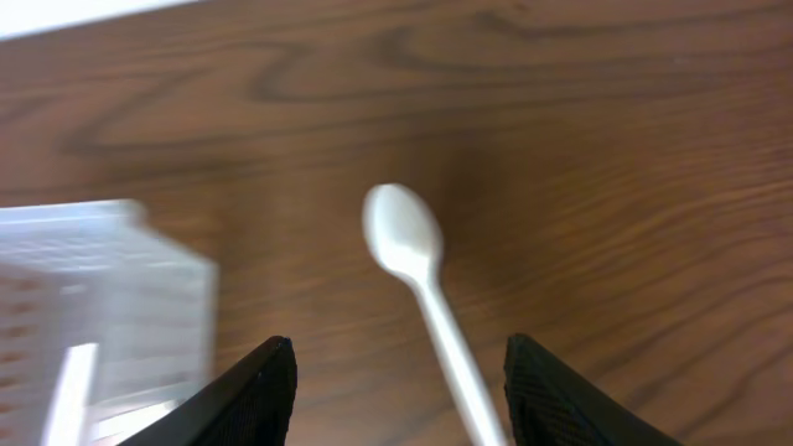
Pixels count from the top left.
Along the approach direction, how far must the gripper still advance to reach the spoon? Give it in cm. 14.3 cm in the pointing direction.
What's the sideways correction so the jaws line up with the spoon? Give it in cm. Just about 0.5 cm right.
